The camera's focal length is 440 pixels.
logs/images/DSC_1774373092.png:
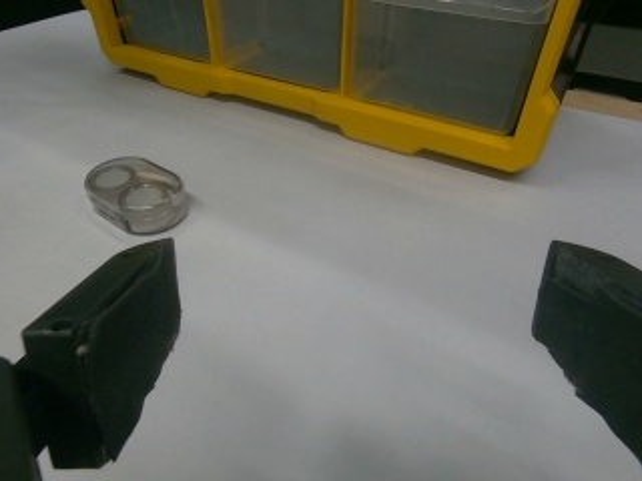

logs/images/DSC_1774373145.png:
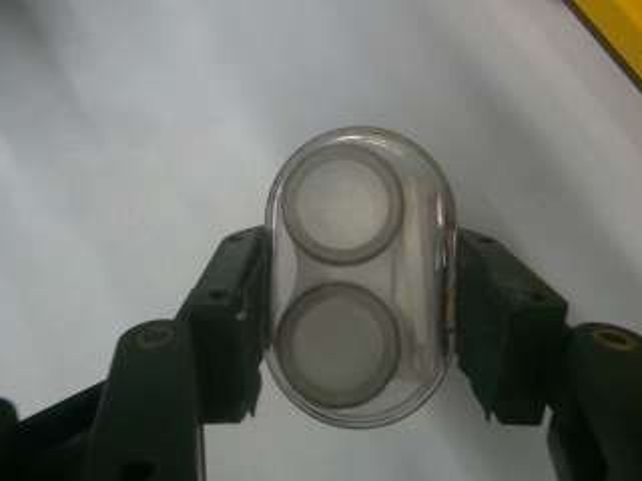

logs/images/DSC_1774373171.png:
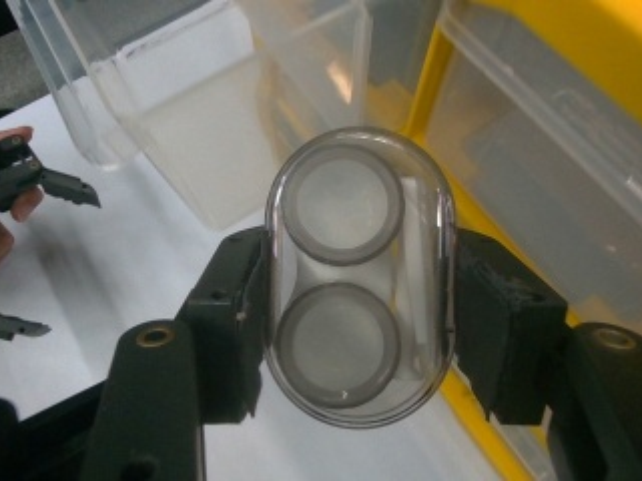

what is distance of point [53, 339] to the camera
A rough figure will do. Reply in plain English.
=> 375 mm.
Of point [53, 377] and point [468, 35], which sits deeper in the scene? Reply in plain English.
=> Point [53, 377] is more distant.
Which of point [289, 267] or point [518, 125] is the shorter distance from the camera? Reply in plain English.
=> Should be point [289, 267].
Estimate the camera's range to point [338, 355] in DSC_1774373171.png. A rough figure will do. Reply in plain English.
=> Around 80 mm.
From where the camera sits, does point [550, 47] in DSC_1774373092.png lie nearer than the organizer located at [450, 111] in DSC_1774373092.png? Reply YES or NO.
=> YES
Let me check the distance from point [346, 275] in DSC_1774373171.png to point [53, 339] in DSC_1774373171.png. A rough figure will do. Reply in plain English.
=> I'd say 387 mm.
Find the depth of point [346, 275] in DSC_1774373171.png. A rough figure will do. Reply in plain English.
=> Roughly 81 mm from the viewpoint.
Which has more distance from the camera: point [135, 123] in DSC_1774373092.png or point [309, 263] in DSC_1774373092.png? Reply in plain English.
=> The more distant is point [135, 123] in DSC_1774373092.png.
